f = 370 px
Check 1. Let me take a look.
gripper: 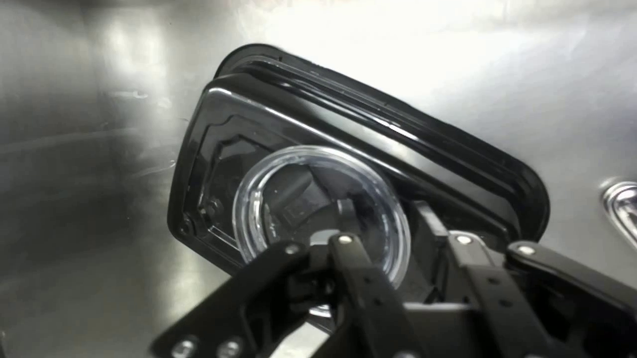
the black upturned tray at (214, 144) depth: 206 millimetres
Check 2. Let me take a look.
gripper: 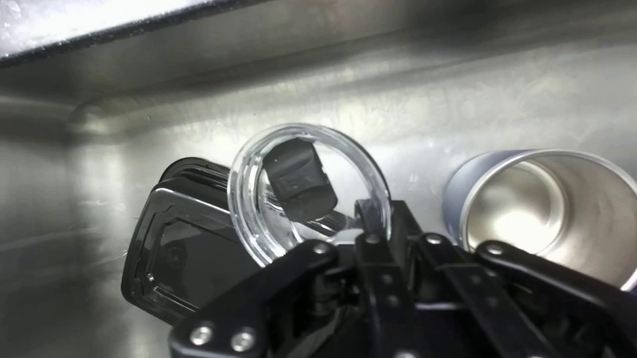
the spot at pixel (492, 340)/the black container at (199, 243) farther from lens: the black container at (199, 243)
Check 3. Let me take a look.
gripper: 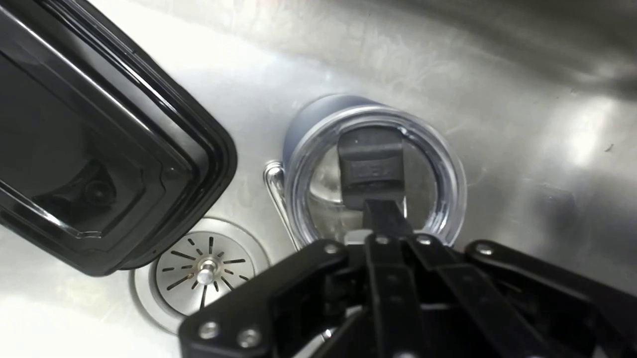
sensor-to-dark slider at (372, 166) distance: 178 millimetres
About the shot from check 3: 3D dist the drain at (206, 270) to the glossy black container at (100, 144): 131 millimetres
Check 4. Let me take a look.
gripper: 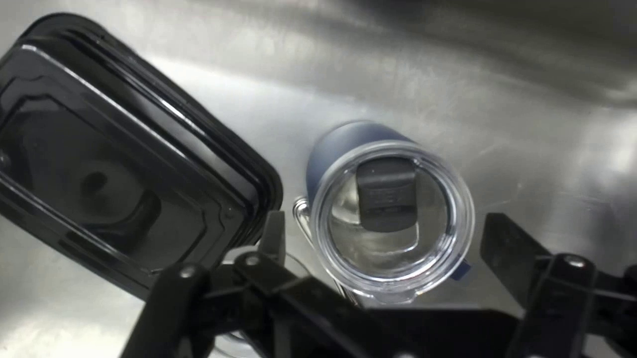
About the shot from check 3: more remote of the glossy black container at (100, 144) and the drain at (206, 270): the drain
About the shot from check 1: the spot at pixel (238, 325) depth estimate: 87 millimetres
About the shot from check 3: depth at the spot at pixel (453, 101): 280 millimetres
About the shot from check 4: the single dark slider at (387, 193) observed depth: 205 millimetres
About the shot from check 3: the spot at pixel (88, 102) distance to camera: 206 millimetres
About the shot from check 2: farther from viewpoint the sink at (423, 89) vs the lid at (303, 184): the sink
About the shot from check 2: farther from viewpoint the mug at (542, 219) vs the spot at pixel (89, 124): the spot at pixel (89, 124)
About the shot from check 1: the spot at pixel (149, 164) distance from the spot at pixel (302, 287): 199 millimetres
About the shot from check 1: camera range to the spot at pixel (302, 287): 117 millimetres
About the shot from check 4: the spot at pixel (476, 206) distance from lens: 309 millimetres
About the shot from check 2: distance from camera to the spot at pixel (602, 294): 99 millimetres
